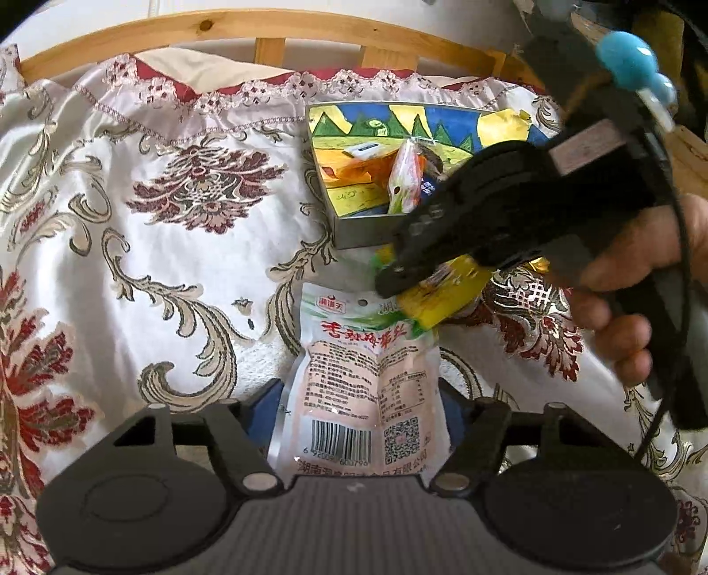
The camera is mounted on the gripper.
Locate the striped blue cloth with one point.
I don't see the striped blue cloth anywhere in the frame.
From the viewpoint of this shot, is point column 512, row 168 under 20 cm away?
Yes
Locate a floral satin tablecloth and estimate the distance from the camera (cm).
column 155, row 220, 24 cm
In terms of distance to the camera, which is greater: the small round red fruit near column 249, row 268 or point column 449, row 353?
I don't see the small round red fruit anywhere in the frame.
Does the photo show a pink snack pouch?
Yes
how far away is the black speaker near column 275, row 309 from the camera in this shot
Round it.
I'd need a view that shows the black speaker, and this one doesn't.
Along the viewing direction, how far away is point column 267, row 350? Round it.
19 cm from the camera.
